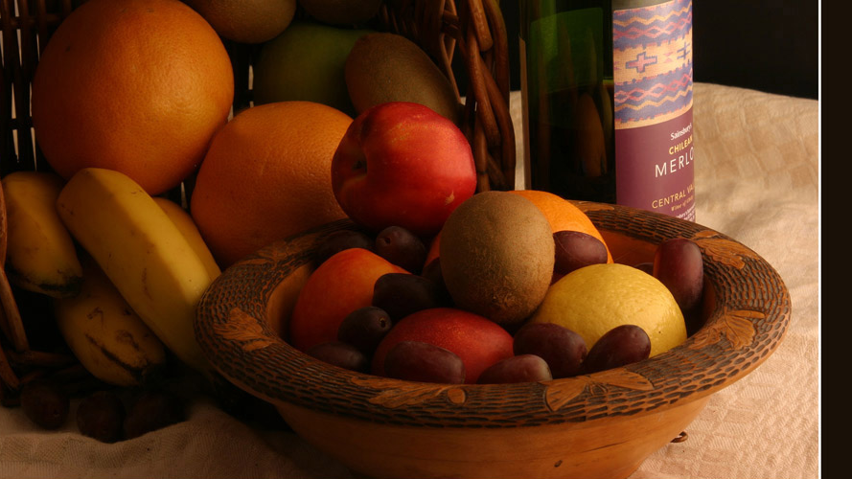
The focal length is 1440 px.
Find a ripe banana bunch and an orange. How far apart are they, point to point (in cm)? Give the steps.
Ripe banana bunch: pixel (139, 254), depth ≈ 59.3 cm
Orange: pixel (131, 89), depth ≈ 63.1 cm
Gap across the image ≈ 7.1 cm
Depth gap = 63.1 - 59.3 = 3.8 cm
Distance = √(gap across the image² + depth gap²) = √(7.1² + 3.8²) = 8.1 cm
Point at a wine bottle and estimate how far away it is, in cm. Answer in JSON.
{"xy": [607, 49], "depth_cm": 66.4}
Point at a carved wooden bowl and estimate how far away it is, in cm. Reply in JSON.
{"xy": [498, 414], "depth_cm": 46.6}
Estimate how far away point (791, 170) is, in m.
0.811
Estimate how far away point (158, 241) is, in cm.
59.3
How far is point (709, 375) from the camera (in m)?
0.482
